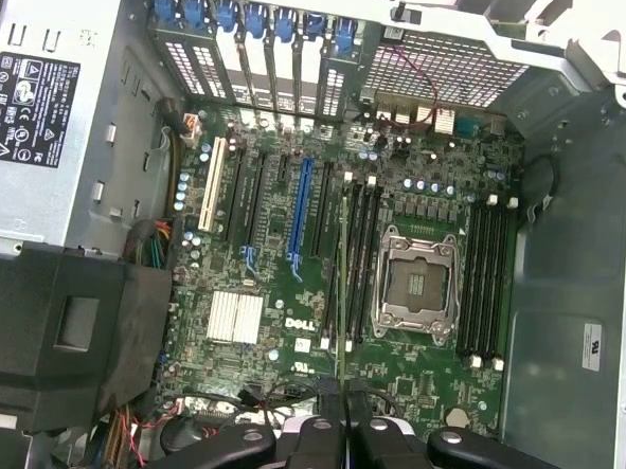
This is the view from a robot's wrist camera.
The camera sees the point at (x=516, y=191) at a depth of 16 inches.
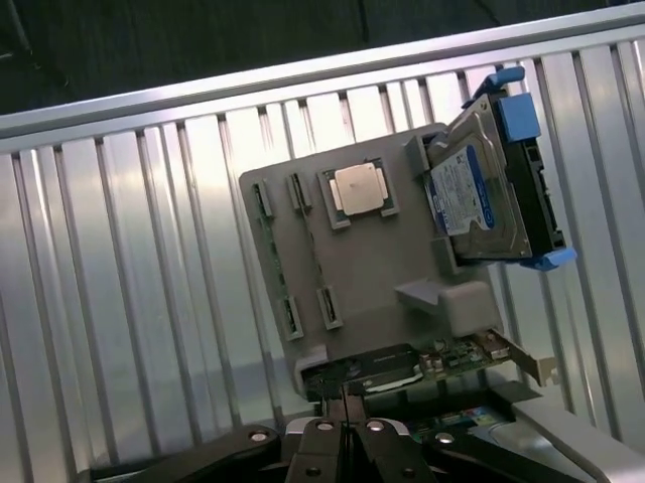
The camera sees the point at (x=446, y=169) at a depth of 12 inches.
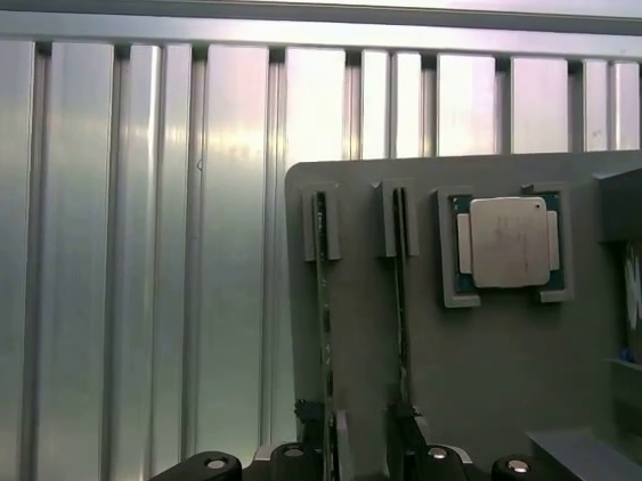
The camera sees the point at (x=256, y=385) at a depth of 9 inches.
